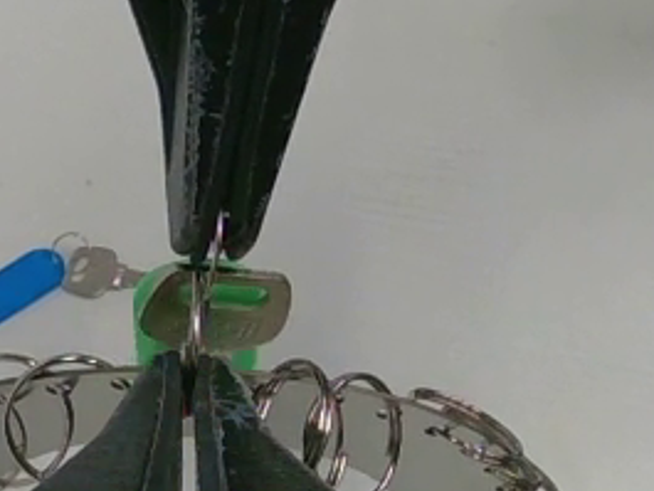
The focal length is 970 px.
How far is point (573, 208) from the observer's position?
43.0 cm

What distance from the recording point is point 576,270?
41.1cm

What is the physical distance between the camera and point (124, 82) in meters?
0.465

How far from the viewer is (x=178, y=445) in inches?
4.31

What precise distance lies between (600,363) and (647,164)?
106 mm

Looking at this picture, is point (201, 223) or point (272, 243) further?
point (272, 243)

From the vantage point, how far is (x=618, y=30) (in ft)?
1.621

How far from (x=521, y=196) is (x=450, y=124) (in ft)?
0.162

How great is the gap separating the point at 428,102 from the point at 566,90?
0.212 ft

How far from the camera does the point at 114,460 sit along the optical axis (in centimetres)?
9.8

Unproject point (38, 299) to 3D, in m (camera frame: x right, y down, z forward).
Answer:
(-0.120, 0.023, 0.393)

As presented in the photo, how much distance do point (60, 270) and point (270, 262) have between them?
0.088 m

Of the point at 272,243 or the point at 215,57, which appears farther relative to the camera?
the point at 272,243

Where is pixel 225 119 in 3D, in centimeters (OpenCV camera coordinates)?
(-1.5, -1.8, 13.8)

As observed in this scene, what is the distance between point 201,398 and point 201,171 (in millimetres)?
35

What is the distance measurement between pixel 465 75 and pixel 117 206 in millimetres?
177

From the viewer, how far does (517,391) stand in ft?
1.240

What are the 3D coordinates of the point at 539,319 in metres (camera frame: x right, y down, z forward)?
(0.083, 0.030, 0.397)

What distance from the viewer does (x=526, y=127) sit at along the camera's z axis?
0.456 m

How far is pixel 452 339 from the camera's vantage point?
390 millimetres
